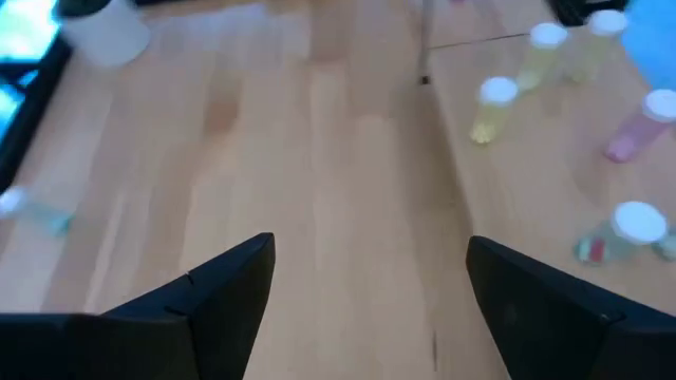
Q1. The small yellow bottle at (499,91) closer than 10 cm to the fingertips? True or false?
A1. false

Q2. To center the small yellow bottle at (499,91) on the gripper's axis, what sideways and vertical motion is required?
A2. 11.3 cm right; 4.0 cm up

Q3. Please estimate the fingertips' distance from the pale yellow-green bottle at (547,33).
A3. 28.9 cm

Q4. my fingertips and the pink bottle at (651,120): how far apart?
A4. 26.4 cm

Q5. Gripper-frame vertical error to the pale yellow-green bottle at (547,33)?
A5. 8.6 cm up

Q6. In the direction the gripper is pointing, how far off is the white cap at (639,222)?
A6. 9.2 cm

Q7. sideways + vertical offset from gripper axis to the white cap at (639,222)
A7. 17.2 cm right; 3.1 cm down

